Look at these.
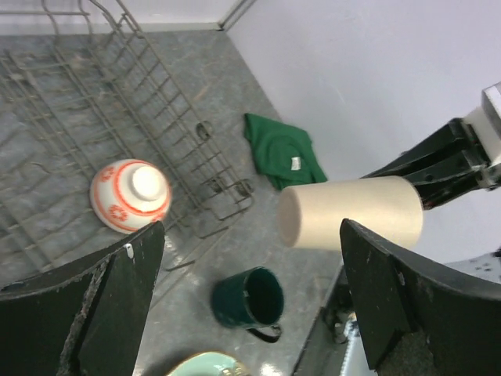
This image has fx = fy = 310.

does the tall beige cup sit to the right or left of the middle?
right
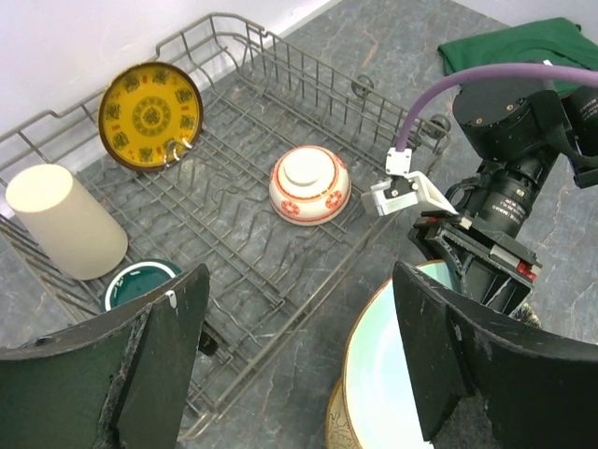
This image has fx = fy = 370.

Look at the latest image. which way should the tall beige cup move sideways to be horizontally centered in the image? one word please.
right
